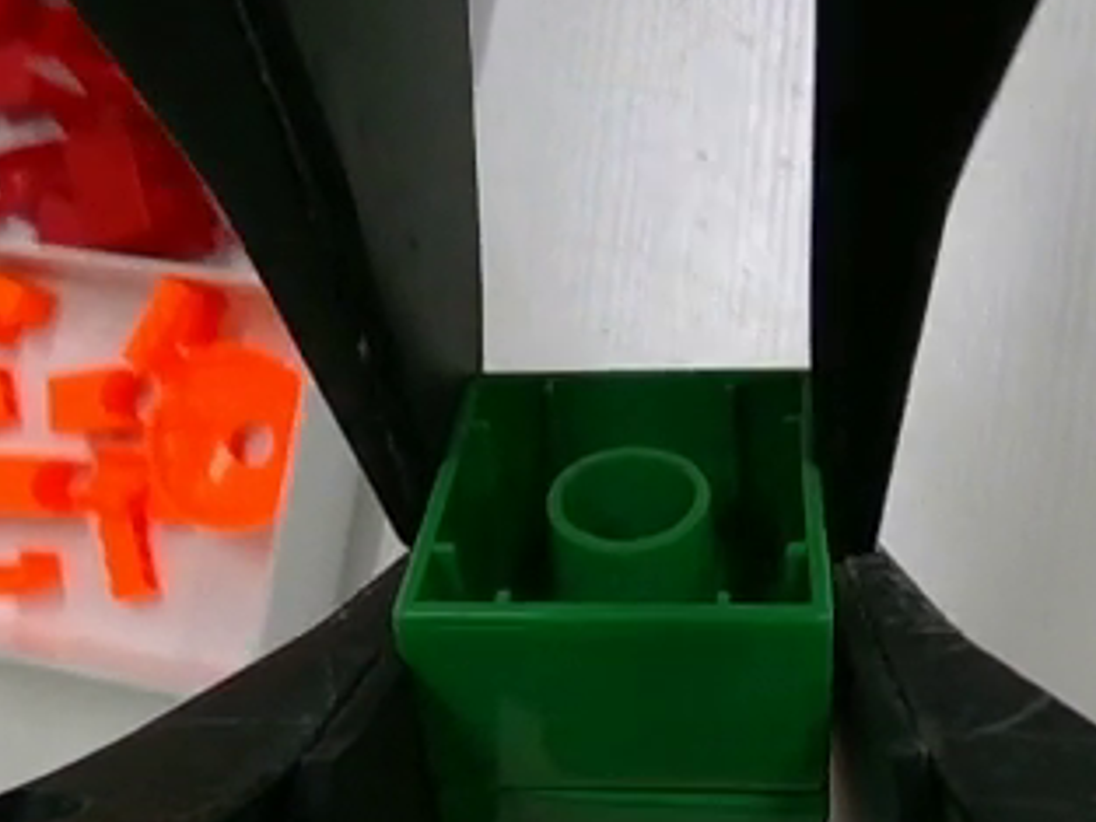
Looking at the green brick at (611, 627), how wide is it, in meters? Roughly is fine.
0.03 m
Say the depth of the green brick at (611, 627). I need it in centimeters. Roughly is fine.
10 cm
